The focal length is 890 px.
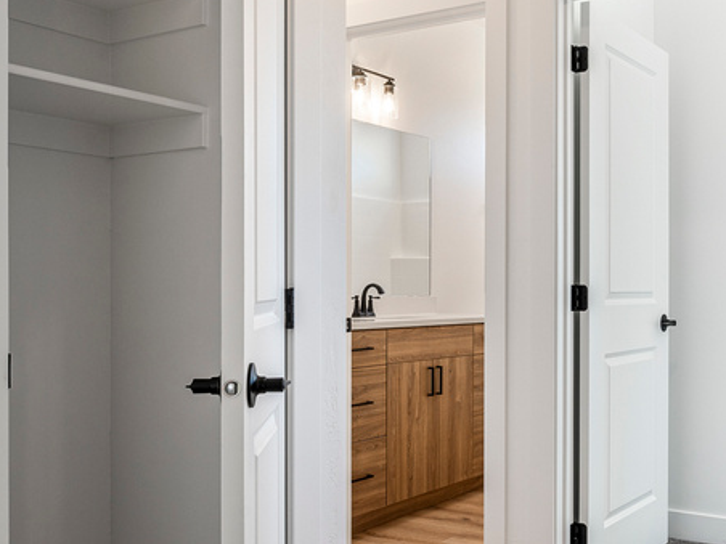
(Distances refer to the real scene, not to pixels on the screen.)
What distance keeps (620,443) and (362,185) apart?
6.88ft

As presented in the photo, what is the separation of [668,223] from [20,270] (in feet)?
8.03

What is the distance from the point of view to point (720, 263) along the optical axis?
11.8 feet

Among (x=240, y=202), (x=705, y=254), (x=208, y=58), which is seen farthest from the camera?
(x=705, y=254)

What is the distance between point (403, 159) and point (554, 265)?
2.18m

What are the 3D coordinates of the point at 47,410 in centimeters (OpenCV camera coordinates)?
(-77, 35, 244)

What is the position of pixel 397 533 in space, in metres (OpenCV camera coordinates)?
(0.16, 1.14, 3.93)

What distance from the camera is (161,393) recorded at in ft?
7.97

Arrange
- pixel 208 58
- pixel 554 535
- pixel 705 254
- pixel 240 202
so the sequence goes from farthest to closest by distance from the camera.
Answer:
pixel 705 254, pixel 554 535, pixel 208 58, pixel 240 202

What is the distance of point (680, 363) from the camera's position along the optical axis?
3.70 meters

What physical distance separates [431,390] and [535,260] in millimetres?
1527

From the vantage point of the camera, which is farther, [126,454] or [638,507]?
[638,507]

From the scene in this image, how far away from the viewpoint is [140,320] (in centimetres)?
248

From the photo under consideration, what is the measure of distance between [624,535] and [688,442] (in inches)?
27.6

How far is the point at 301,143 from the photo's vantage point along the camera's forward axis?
203cm

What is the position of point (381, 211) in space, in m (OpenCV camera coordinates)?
(0.11, -0.32, 4.76)

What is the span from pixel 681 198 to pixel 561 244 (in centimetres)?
117

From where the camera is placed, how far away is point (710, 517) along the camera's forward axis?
11.6ft

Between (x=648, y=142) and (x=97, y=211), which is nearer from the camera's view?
(x=97, y=211)

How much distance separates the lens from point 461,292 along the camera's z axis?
5105 millimetres

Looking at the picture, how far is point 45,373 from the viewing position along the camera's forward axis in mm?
2438

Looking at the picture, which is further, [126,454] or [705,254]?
[705,254]

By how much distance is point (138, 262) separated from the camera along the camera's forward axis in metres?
2.48
